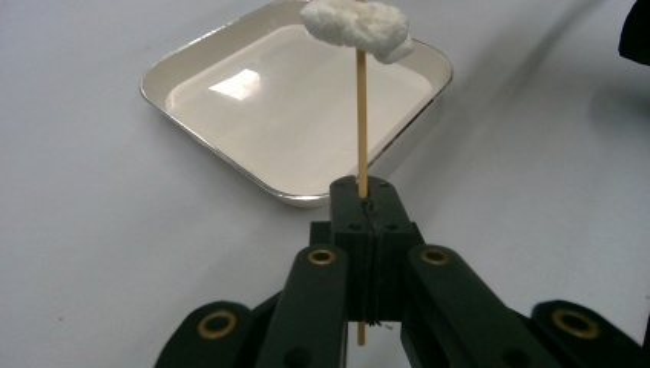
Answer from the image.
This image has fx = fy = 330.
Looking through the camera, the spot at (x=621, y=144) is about 7.6 inches away.
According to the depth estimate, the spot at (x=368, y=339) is 4.9 inches from the camera.
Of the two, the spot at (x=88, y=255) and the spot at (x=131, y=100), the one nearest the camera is the spot at (x=88, y=255).
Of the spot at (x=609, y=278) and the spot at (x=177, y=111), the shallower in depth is the spot at (x=609, y=278).
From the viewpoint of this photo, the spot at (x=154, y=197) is 6.6 inches away.
